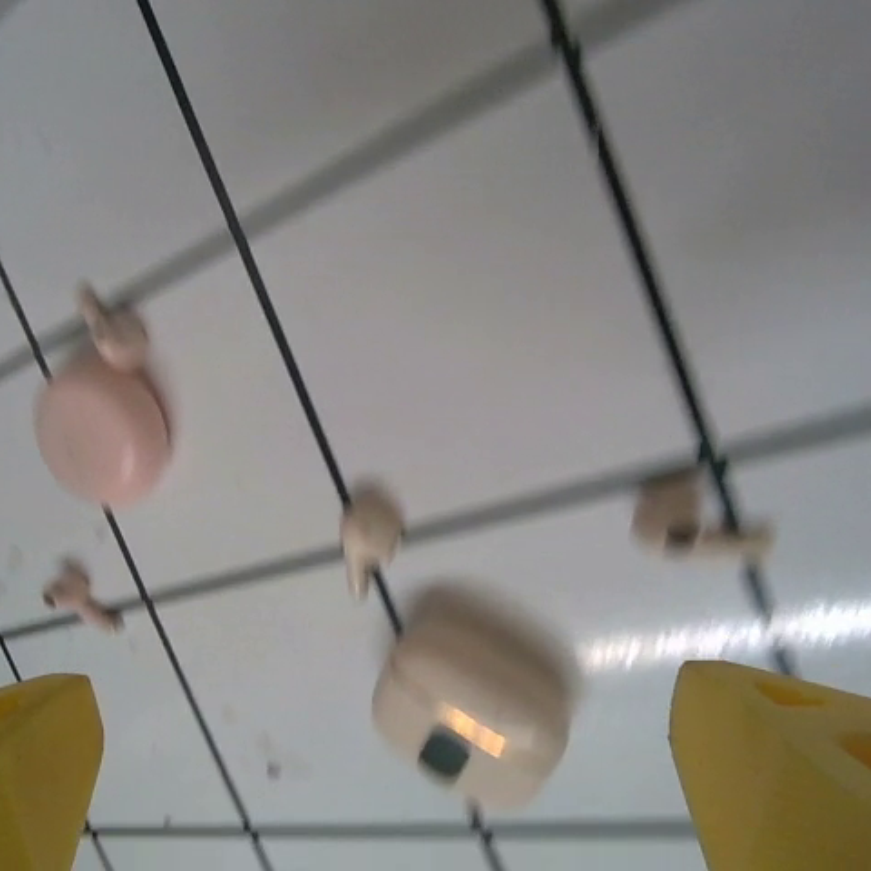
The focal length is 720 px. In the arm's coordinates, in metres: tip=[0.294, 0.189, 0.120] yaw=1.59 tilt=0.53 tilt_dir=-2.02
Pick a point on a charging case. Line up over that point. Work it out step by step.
Charging case: at (104, 432)
Spot straight below the gripper: (568, 486)
Offset right in the image: about -0.146 m
Offset up in the image: about 0.006 m
Image right, in the arm's axes = (cos(yaw), sin(yaw)) = (cos(1.59), sin(1.59)) = (-0.019, 1.000)
Image up, in the arm's axes = (-sin(yaw), cos(yaw)) = (-1.000, -0.019)
Move = offset right * image right + offset up * image up = -0.146 * (-0.019, 1.000) + 0.006 * (-1.000, -0.019) = (-0.003, -0.146) m
Target = tip + move = (0.294, 0.189) + (-0.003, -0.146) = (0.291, 0.043) m
Length of the move = sqrt((-0.003)^2 + (-0.146)^2) = 0.146 m
Lined up to begin with (within 0.02 m)? 0.146 >= 0.02, so no
